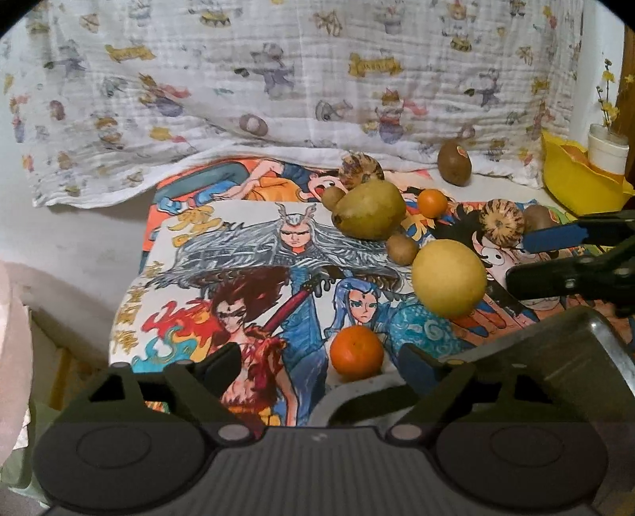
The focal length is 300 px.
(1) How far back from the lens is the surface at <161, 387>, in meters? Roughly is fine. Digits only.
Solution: 0.08
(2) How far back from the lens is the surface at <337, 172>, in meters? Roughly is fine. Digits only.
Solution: 0.37
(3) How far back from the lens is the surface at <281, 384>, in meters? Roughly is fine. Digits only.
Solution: 0.17
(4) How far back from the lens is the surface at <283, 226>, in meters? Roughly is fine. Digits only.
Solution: 0.29
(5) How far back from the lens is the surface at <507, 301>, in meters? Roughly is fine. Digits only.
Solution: 0.23
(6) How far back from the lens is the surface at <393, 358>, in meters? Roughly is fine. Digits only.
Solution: 0.19
